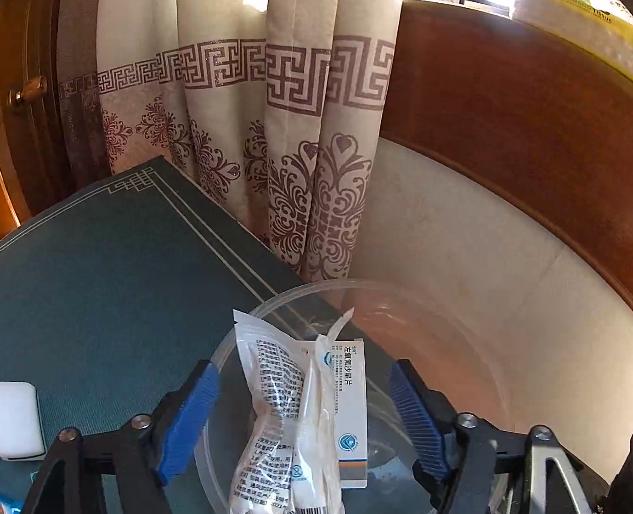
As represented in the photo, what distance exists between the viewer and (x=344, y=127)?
0.175 m

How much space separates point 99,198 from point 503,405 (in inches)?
21.52

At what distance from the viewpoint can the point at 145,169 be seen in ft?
1.322

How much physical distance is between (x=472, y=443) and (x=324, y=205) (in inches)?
7.41

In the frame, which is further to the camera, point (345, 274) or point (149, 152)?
point (149, 152)

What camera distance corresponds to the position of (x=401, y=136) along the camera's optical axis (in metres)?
0.185

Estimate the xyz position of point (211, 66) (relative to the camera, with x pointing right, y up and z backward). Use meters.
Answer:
(-0.094, 0.181, -0.207)

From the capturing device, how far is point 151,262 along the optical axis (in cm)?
26.0

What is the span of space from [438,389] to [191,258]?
266 millimetres

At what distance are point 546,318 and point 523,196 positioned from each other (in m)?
0.092

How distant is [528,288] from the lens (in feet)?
0.528

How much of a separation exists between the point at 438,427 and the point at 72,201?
51.9 cm

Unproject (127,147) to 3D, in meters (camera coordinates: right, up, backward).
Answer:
(-0.384, 0.239, -0.459)

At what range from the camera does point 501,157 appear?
13.9 cm

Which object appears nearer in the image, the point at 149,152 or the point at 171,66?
the point at 171,66

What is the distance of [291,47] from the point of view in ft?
0.498

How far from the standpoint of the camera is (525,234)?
15.1 centimetres

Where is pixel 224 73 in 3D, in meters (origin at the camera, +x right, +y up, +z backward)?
(-0.083, 0.176, -0.216)

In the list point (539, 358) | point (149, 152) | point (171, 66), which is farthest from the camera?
point (149, 152)

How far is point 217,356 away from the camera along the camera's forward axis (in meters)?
0.165

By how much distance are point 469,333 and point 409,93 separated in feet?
0.634

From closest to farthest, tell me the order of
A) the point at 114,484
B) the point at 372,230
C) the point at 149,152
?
the point at 114,484 → the point at 372,230 → the point at 149,152

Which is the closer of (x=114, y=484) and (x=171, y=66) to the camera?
(x=114, y=484)
